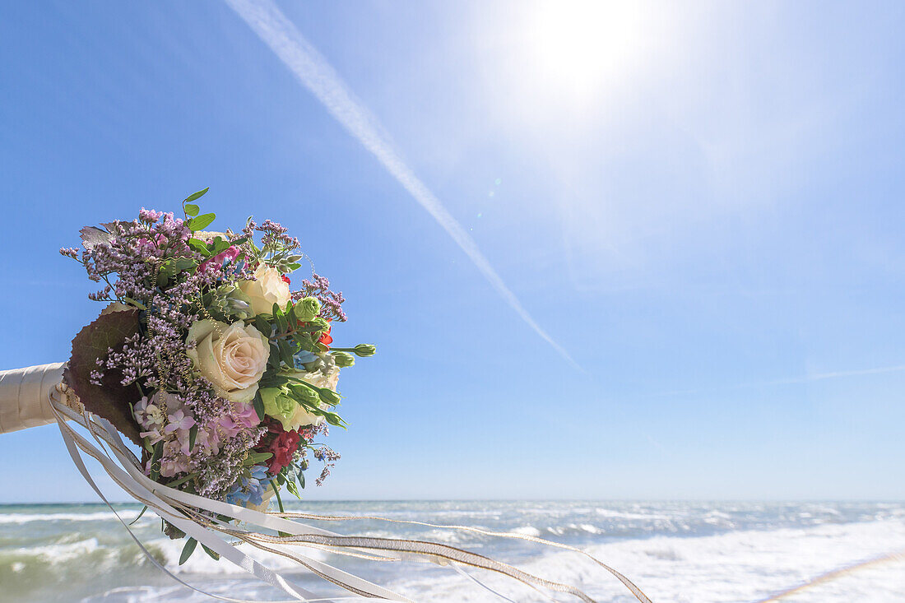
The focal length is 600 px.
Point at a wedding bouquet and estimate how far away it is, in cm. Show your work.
Pixel: (211, 354)
Edge pixels: (125, 224), (296, 495)
Size in the image = √((296 − 125)² + (495 − 224)²) = 320 px
True size ≈ 25.1 cm
Distance = focal length × true size / size in the image = 600 × 25.1 / 320 = 47.1 cm
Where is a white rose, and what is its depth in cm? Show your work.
Pixel: (229, 357)
Edge pixels: (197, 322), (257, 390)
Size in the image = √((257 − 197)² + (390 − 322)²) = 91 px
True size ≈ 6.9 cm
Distance = focal length × true size / size in the image = 600 × 6.9 / 91 = 45.5 cm
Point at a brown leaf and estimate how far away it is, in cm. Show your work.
Pixel: (112, 387)
Edge pixels: (98, 317), (123, 434)
Size in the image = √((123 − 98)² + (434 − 317)²) = 120 px
True size ≈ 9.1 cm
Distance = focal length × true size / size in the image = 600 × 9.1 / 120 = 45.5 cm
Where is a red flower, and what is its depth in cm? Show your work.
Pixel: (281, 448)
Edge pixels: (275, 475), (281, 425)
Size in the image = √((281 − 275)² + (475 − 425)²) = 50 px
True size ≈ 4.2 cm
Distance = focal length × true size / size in the image = 600 × 4.2 / 50 = 50.4 cm
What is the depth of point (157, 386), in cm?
45.4
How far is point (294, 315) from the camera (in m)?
0.478
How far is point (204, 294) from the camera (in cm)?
47.7
